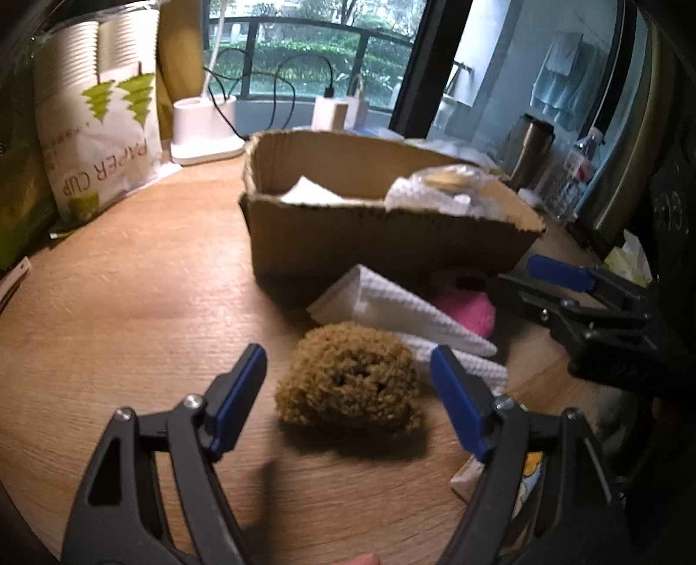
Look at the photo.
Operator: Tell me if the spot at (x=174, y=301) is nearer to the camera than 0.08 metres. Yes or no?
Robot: No
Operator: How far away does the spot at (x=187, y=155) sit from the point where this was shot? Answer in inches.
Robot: About 10.4 inches
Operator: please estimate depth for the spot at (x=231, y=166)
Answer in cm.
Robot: About 28.3 centimetres
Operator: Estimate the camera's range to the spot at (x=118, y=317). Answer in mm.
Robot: About 129 millimetres
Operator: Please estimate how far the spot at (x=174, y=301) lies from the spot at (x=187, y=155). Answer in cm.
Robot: About 22.2 centimetres
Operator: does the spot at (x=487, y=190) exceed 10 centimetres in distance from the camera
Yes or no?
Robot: Yes
